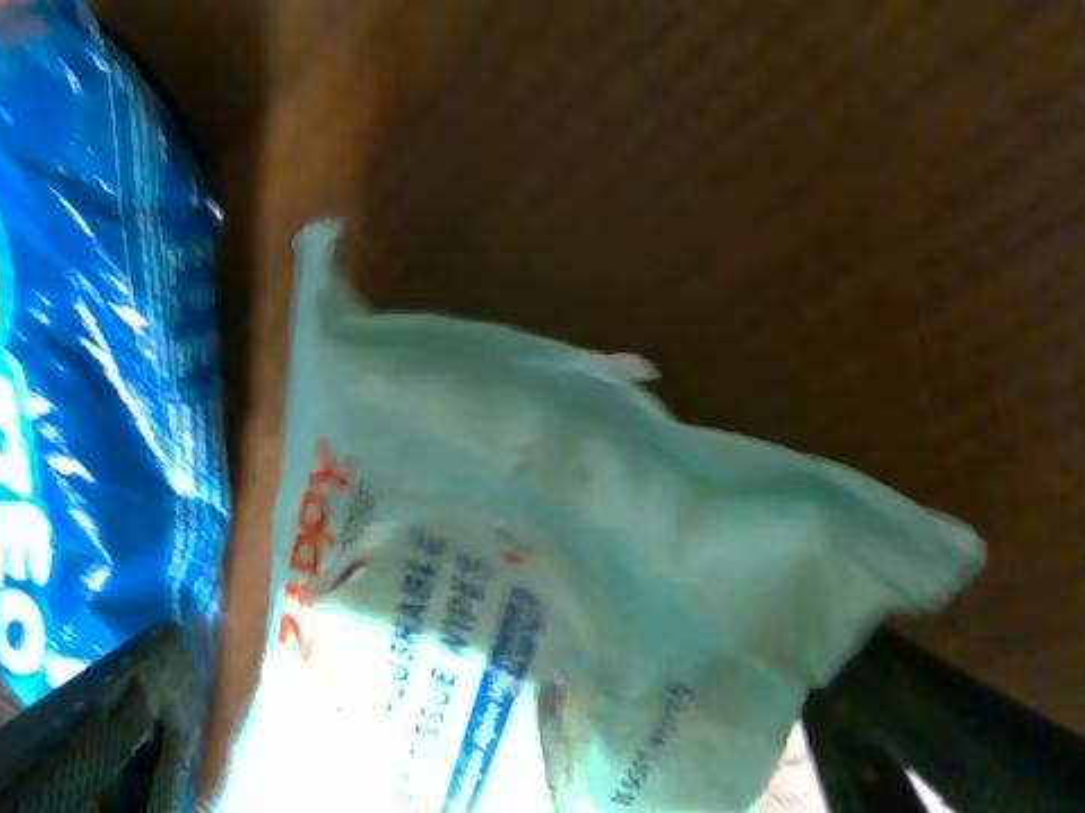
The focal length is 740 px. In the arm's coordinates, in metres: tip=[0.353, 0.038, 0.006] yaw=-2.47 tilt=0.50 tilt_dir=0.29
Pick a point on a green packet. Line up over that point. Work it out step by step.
Green packet: at (584, 577)
Spot straight below the gripper: (473, 672)
Gap right in the image: about 0.017 m
Gap up in the image: about 0.021 m
Image right, in the arm's axes = (cos(yaw), sin(yaw)) = (cos(-2.47), sin(-2.47)) = (-0.783, -0.622)
Image up, in the arm's axes = (-sin(yaw), cos(yaw)) = (0.622, -0.783)
Move = gap right * image right + gap up * image up = 0.017 * (-0.783, -0.622) + 0.021 * (0.622, -0.783) = (0.000, -0.027) m
Goal = tip + move = (0.353, 0.038) + (0.000, -0.027) = (0.353, 0.011) m
Length of the move = sqrt(0.000^2 + (-0.027)^2) = 0.027 m
Already lined up (within 0.02 m)? 0.027 >= 0.02, so no
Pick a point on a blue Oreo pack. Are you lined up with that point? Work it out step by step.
Blue Oreo pack: at (66, 202)
Spot straight below the gripper: (473, 672)
Gap right in the image: about -0.055 m
Gap up in the image: about 0.059 m
Image right, in the arm's axes = (cos(yaw), sin(yaw)) = (cos(-2.47), sin(-2.47)) = (-0.783, -0.622)
Image up, in the arm's axes = (-sin(yaw), cos(yaw)) = (0.622, -0.783)
Move = gap right * image right + gap up * image up = -0.055 * (-0.783, -0.622) + 0.059 * (0.622, -0.783) = (0.080, -0.012) m
Goal = tip + move = (0.353, 0.038) + (0.080, -0.012) = (0.433, 0.026) m
Length of the move = sqrt(0.080^2 + (-0.012)^2) = 0.081 m
Lined up (within 0.02 m)? 0.081 >= 0.02, so no
